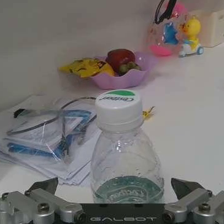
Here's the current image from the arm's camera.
- the upright bottle near <124, 156> ↔ the surface at <102, 44> distance: 64.9 centimetres.
- the surface at <207, 81> depth: 64.3 centimetres.
- measured depth of the upright bottle near <124, 156>: 16.7 centimetres.
- the surface at <26, 49> z-depth: 59.0 centimetres.
- 3D distance between the surface at <207, 81> and the surface at <57, 102>: 38.9 centimetres.
- 3D dist the surface at <185, 166> to the surface at <26, 49>: 45.8 centimetres.
- depth to the surface at <13, 84>: 58.3 centimetres.
